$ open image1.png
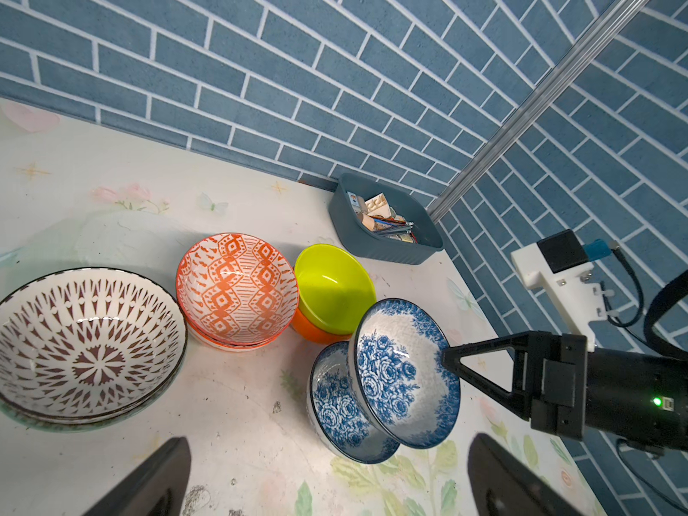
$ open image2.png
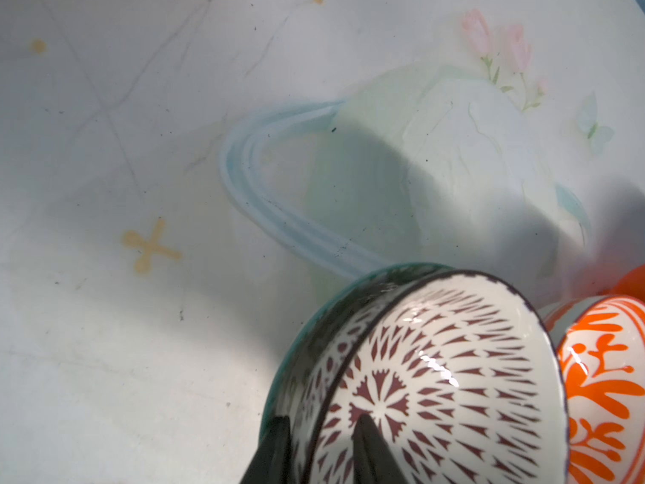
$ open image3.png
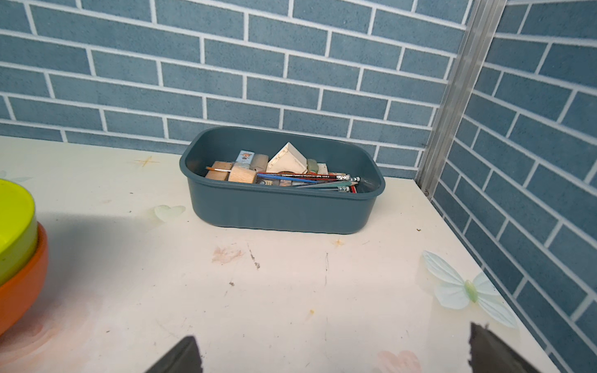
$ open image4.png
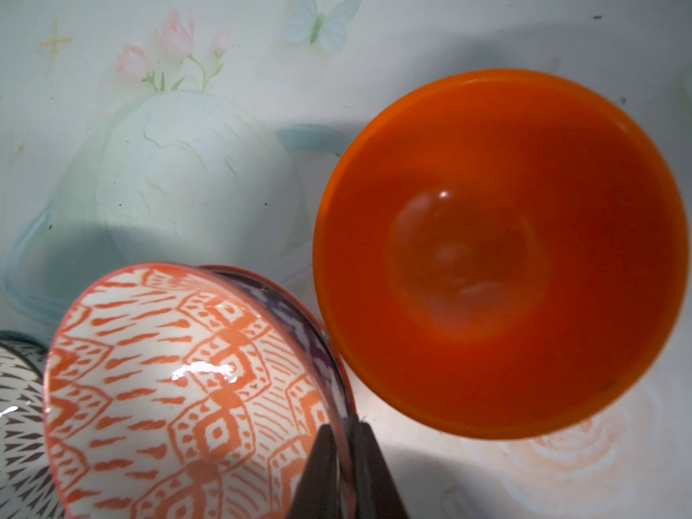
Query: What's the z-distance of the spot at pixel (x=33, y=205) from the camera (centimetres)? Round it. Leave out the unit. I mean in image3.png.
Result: 21
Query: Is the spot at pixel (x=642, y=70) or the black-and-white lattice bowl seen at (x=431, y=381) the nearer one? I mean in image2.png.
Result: black-and-white lattice bowl seen at (x=431, y=381)
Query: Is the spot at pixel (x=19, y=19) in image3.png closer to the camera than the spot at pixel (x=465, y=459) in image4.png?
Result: no
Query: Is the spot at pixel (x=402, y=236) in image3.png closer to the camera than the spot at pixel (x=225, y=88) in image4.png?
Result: no
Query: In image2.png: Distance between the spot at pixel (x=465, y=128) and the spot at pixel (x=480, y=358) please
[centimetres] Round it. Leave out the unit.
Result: 13
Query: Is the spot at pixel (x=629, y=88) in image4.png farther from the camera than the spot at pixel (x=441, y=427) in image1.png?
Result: no
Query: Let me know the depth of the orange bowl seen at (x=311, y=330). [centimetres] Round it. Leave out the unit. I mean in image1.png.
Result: 33
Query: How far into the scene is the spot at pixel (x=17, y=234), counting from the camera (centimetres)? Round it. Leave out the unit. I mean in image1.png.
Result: 26
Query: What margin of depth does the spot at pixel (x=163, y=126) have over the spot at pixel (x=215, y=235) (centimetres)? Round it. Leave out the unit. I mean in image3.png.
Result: 17
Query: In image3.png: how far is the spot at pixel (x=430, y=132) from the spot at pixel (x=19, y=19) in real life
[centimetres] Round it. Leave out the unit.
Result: 66
